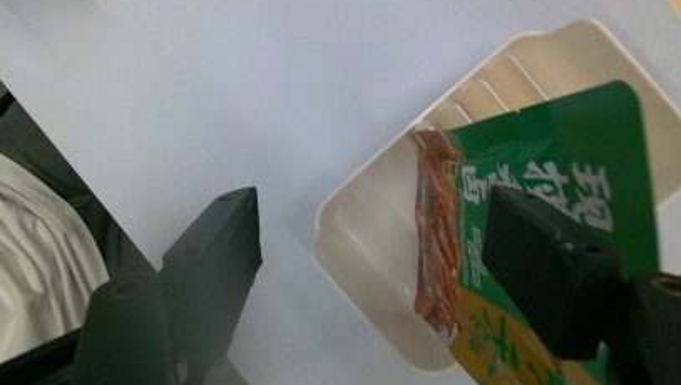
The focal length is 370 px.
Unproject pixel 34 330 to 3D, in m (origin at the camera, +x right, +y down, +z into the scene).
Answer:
(-0.326, 0.147, 0.386)

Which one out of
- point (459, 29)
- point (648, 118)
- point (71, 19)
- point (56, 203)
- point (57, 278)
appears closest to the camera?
point (648, 118)

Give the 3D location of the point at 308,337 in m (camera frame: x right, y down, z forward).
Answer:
(-0.030, 0.138, 0.347)

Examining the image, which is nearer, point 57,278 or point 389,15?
point 389,15

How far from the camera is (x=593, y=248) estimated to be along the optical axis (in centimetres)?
6.9

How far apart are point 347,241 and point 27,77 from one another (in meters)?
0.338

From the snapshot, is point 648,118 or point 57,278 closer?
point 648,118

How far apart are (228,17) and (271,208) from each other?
0.573 ft

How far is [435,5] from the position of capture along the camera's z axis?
307 mm

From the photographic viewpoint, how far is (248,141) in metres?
0.330

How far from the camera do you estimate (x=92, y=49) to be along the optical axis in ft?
1.091

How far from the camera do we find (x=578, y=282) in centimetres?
6.7

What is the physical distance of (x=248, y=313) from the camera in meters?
0.349

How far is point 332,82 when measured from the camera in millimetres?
319

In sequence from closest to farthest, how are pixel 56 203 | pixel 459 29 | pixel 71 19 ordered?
pixel 459 29, pixel 71 19, pixel 56 203

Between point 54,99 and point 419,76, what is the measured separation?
34.0 cm

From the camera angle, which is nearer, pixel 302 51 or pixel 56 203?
pixel 302 51

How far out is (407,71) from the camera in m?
0.314

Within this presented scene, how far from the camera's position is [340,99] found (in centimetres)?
32.0

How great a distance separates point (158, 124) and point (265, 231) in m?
0.140

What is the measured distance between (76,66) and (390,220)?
32.5cm

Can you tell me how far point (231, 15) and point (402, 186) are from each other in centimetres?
21.4

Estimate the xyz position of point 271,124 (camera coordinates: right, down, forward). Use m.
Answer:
(-0.062, -0.061, 0.327)
